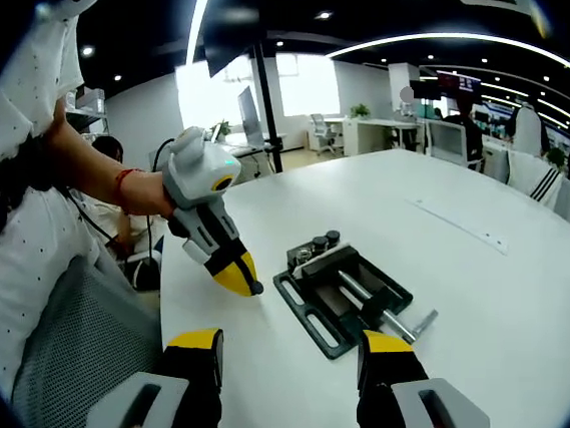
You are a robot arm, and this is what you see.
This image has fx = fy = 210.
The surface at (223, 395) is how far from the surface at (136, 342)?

About 0.147 m.

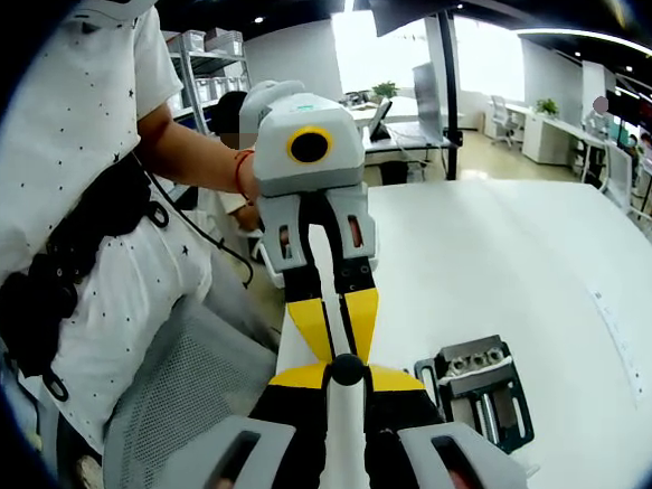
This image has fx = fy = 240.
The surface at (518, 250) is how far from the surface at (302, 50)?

About 4.305 m.

